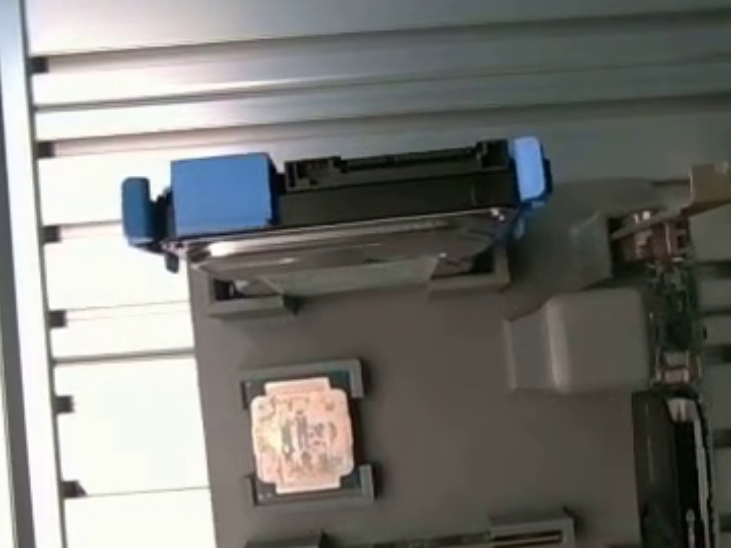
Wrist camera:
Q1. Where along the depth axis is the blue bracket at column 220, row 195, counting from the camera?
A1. about 22.0cm

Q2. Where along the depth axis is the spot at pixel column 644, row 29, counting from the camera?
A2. about 38.6cm

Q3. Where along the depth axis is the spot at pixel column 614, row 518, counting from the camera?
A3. about 35.0cm

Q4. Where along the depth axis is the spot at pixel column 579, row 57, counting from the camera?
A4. about 38.6cm

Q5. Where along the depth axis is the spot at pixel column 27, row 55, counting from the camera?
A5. about 39.8cm

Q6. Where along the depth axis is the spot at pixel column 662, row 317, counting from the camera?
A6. about 30.3cm

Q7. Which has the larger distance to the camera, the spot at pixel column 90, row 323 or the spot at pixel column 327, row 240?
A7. the spot at pixel column 90, row 323

